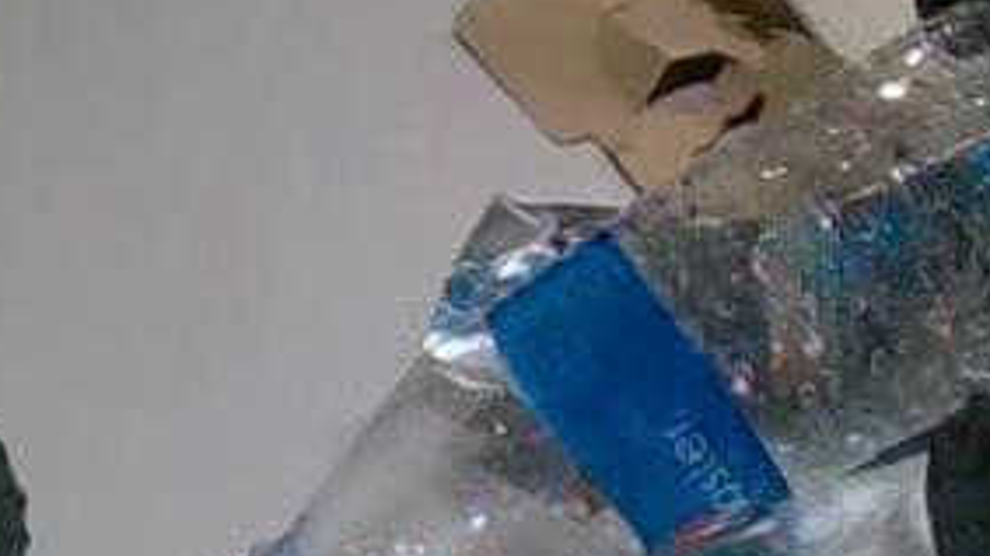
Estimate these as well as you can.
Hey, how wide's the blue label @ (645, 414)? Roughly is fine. The blue label @ (645, 414) is roughly 2 cm across.
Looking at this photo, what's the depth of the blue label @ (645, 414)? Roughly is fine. The blue label @ (645, 414) is at a depth of 19 cm.
